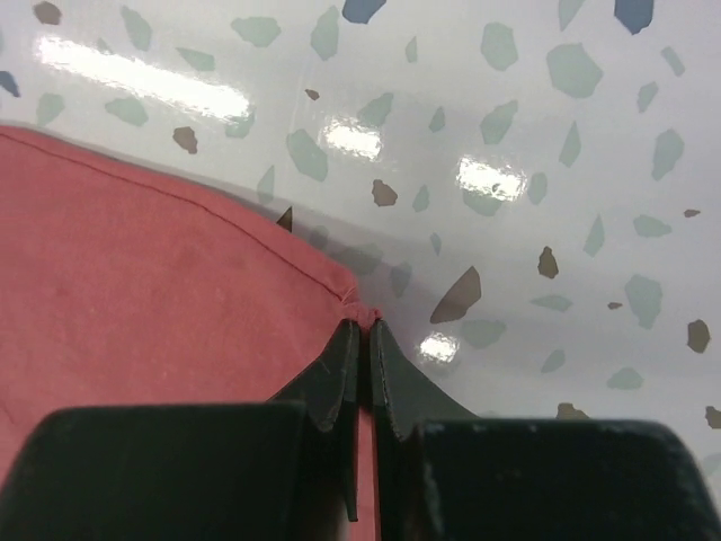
- Is the spot at pixel column 504, row 395 further away from the camera than the spot at pixel column 430, row 127?
Options: No | Yes
- Yes
- Find the distance between the spot at pixel column 150, row 130 and the camera.
Options: 324 millimeters | 169 millimeters | 88 millimeters | 624 millimeters
- 169 millimeters
- what depth is the spot at pixel column 272, row 309 at
Options: 373 millimeters | 41 millimeters | 179 millimeters | 86 millimeters
- 179 millimeters
- Along the viewing direction, how far away is the spot at pixel column 633, row 356?
Options: 65 millimeters | 175 millimeters | 107 millimeters
- 175 millimeters
- Not the pixel distance, the real one: how far is the spot at pixel column 504, row 395 from the spot at pixel column 63, row 87?
Options: 466 millimeters | 212 millimeters | 1023 millimeters
- 212 millimeters
